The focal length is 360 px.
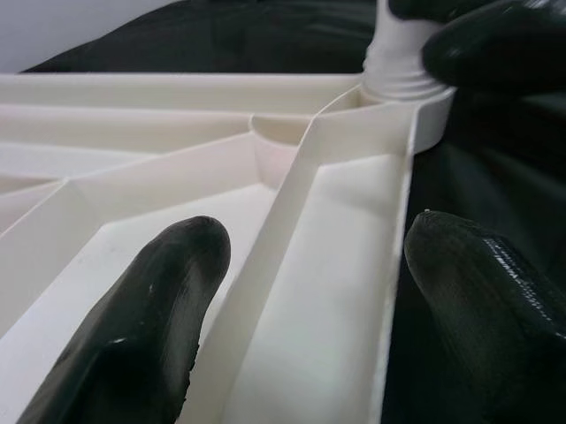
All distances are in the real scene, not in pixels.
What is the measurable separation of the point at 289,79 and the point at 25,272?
7.02 inches

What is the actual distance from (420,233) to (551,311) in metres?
0.037

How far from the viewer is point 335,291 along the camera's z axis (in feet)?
0.479

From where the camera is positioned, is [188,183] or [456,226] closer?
[456,226]

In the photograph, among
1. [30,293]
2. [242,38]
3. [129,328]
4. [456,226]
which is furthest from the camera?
[242,38]

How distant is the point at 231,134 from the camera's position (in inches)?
9.07

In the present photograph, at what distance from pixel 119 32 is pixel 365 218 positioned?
42.9cm

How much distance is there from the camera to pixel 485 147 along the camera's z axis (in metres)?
0.212

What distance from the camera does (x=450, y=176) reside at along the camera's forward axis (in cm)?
20.0

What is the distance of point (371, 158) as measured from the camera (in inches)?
8.18

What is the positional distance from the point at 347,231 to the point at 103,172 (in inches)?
5.32

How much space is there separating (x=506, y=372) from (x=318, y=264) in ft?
0.328

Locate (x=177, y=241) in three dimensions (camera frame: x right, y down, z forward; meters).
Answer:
(-0.024, 0.007, 0.079)

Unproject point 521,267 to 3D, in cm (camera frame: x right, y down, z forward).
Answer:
(4.3, 1.0, 6.5)

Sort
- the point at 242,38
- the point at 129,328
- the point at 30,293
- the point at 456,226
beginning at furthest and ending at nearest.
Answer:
the point at 242,38
the point at 30,293
the point at 456,226
the point at 129,328

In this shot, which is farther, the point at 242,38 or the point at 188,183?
the point at 242,38

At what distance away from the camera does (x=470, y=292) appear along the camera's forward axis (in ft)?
0.230

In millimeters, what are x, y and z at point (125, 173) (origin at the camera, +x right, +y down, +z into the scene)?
(-87, -20, 197)

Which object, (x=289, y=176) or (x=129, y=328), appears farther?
(x=289, y=176)

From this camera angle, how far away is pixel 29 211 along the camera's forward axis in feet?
0.573

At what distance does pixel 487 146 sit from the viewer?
213 mm

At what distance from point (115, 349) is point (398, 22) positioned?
19.0 centimetres

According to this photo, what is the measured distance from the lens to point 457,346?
2.95 inches
